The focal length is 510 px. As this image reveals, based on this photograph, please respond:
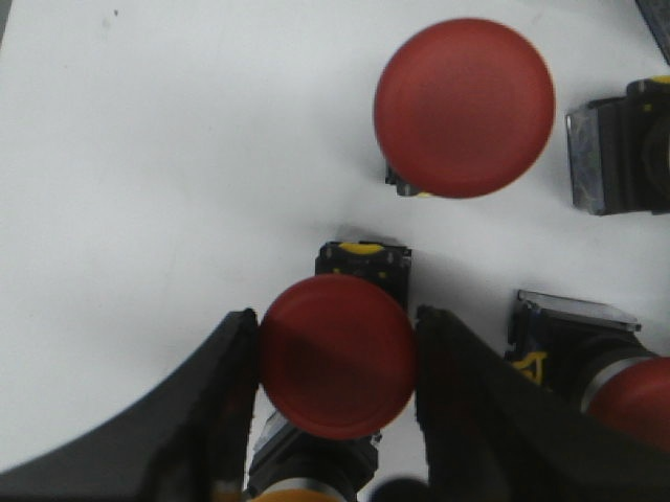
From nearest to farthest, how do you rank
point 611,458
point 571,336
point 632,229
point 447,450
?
point 611,458 → point 447,450 → point 571,336 → point 632,229

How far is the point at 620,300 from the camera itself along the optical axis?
0.19 metres

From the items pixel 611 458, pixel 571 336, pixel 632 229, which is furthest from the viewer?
pixel 632 229

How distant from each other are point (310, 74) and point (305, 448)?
0.12 meters

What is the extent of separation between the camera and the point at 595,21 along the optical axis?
0.584ft

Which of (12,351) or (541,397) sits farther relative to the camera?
(12,351)

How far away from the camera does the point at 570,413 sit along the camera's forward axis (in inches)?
2.98

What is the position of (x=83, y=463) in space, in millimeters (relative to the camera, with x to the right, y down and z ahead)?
(-30, 28, 62)

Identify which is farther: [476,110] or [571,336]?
[571,336]

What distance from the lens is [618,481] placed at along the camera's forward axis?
0.06m

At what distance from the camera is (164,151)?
0.19 metres

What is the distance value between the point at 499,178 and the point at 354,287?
0.133 feet

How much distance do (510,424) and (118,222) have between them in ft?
0.54

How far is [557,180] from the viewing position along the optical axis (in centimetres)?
18.5

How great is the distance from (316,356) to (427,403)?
0.03 metres

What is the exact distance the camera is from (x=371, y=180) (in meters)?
0.19

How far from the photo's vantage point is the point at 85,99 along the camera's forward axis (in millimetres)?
190

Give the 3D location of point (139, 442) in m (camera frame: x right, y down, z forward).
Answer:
(-0.025, 0.028, 0.066)

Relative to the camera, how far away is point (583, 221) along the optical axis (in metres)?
0.19

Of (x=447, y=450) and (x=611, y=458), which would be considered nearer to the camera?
(x=611, y=458)

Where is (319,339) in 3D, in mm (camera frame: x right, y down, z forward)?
(-4, 26, 118)

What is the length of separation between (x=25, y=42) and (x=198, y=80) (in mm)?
65

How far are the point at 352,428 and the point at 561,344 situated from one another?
0.08 metres
